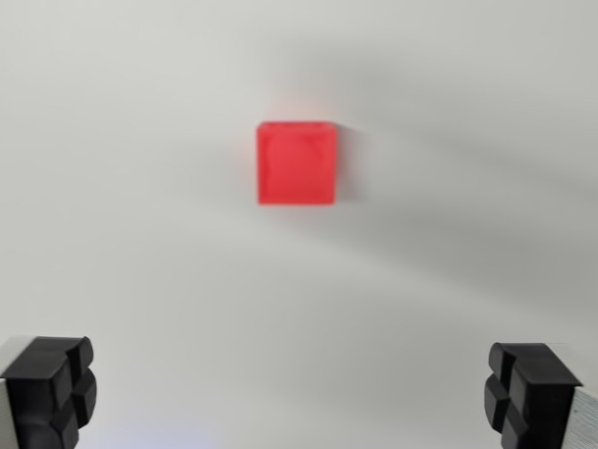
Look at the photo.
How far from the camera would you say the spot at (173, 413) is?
462 millimetres.
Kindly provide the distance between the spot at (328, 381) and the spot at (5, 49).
374 millimetres.
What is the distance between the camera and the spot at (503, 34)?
364 millimetres.
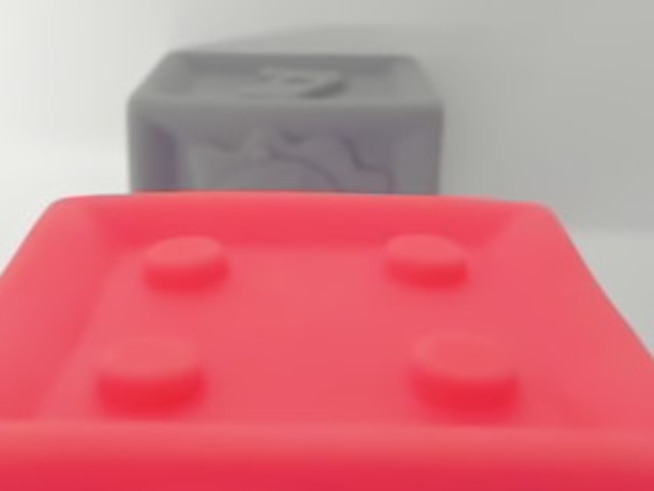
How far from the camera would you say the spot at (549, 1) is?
220 millimetres.
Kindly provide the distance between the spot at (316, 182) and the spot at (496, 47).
66 millimetres.
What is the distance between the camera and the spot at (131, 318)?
82 millimetres.
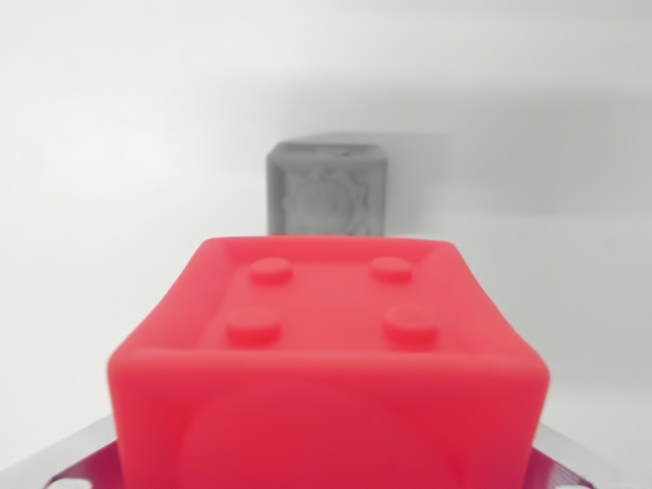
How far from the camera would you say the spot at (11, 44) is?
264 millimetres.
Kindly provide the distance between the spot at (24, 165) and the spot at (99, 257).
62 millimetres.
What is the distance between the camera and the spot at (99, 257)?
297 millimetres.
